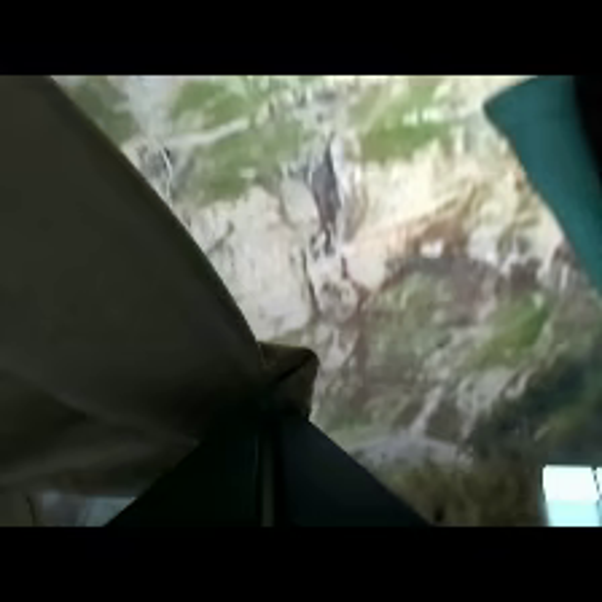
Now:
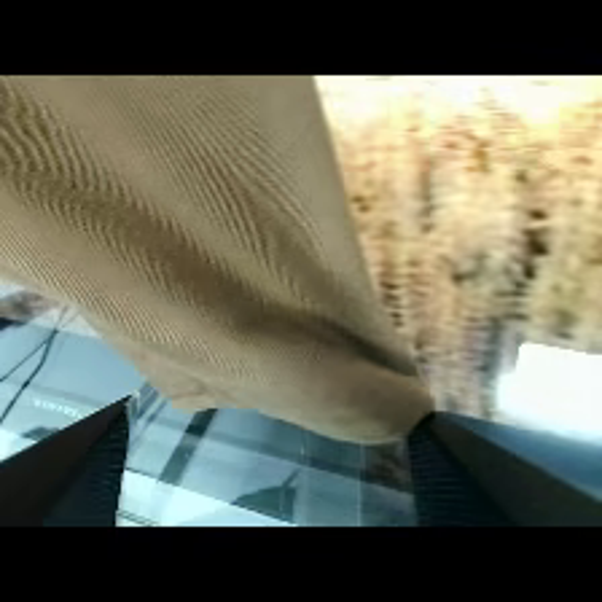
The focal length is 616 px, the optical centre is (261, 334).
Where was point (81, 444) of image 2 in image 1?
on the gripper
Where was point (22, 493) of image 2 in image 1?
on the gripper
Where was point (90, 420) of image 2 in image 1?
on the gripper
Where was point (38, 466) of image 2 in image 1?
on the gripper
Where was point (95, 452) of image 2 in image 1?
on the gripper
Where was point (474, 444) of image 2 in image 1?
moved
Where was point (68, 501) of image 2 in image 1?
on the gripper
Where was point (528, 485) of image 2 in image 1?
on the gripper
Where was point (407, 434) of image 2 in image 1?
on the gripper
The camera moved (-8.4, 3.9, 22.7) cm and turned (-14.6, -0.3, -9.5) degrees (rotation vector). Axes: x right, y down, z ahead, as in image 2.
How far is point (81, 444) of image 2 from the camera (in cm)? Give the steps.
Same point in image 1: it moves with the camera, so can't triangulate
Estimated depth ~ 15.2 cm
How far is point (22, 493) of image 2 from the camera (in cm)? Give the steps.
Same point in image 1: it moves with the camera, so can't triangulate
Estimated depth ~ 12.7 cm
